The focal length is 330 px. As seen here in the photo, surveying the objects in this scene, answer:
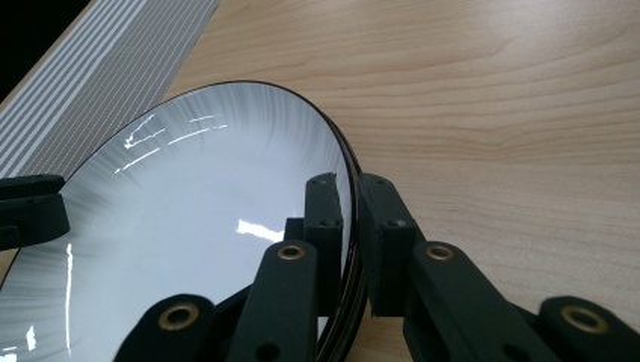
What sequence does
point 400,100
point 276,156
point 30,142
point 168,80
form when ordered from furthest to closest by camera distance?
point 30,142 > point 168,80 > point 400,100 > point 276,156

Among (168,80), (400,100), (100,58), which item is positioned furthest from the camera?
(100,58)

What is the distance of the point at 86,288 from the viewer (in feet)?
0.602

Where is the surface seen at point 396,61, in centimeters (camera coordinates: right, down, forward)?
(4.9, -7.7, 21.1)

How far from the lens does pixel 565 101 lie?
156 mm

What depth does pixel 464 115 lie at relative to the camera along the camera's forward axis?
173 millimetres

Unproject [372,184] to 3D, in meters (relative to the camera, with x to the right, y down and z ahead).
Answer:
(0.015, 0.001, 0.094)

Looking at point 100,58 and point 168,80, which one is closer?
point 168,80

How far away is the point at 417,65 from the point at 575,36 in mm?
81

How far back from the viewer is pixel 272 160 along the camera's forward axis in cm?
17.2

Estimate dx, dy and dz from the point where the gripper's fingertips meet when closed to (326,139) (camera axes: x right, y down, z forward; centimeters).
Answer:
(-0.6, -2.4, 2.6)

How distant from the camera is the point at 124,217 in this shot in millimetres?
198

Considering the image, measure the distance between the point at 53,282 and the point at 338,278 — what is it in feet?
0.629

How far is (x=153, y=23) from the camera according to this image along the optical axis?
15.38 inches

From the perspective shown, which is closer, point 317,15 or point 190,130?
point 190,130

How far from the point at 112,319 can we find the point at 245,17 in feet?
0.899

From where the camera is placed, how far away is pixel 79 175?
0.641 ft

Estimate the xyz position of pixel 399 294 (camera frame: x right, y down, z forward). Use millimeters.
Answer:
(19, 27, 78)

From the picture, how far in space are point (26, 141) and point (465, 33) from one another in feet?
1.431

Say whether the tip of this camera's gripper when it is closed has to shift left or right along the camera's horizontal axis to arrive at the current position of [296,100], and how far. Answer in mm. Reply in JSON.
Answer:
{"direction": "left", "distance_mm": 20}

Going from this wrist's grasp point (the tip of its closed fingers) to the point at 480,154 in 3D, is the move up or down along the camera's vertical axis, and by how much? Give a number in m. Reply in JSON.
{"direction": "up", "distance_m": 0.019}

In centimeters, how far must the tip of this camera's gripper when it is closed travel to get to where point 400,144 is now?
7.9

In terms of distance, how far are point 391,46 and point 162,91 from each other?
0.209 meters

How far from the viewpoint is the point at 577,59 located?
16.5 centimetres

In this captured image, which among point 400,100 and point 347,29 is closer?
point 400,100

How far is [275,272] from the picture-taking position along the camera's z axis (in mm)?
64

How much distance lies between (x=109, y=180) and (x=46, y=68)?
1.251 feet
